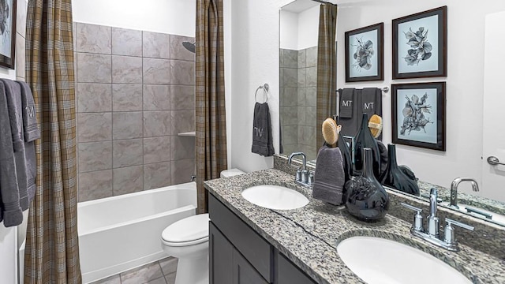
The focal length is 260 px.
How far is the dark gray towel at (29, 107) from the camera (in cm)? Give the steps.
Endpoints: (24, 81), (32, 141)
True size ≈ 29.9 cm
Apparent size = √((32 - 24)² + (141 - 81)²) = 61 px
Depth = focal length × true size / apparent size = 260 × 29.9 / 61 = 127.4 cm
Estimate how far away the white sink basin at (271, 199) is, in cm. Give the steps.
Endpoints: (241, 193), (309, 201)
True size ≈ 38.2 cm
Apparent size = √((309 - 241)² + (201 - 193)²) = 68 px
Depth = focal length × true size / apparent size = 260 × 38.2 / 68 = 146.1 cm
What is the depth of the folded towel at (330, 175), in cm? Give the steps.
Endpoints: (334, 146), (328, 203)
True size ≈ 24.1 cm
Apparent size = √((334 - 328)² + (203 - 146)²) = 57 px
Depth = focal length × true size / apparent size = 260 × 24.1 / 57 = 109.9 cm
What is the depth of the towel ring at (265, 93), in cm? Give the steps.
Endpoints: (265, 83), (265, 102)
True size ≈ 15.1 cm
Apparent size = 102 - 83 = 19 px
Depth = focal length × true size / apparent size = 260 × 15.1 / 19 = 206.6 cm
